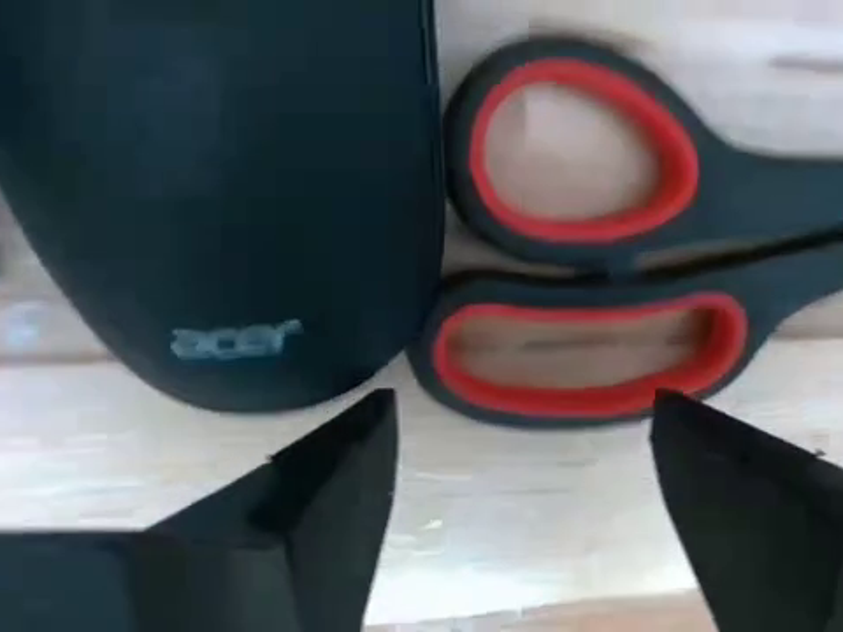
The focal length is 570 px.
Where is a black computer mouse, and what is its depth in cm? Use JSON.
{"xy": [209, 129], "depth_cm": 7.4}
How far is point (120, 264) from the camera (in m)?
0.082
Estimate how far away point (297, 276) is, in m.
0.089
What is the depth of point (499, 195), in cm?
11.6
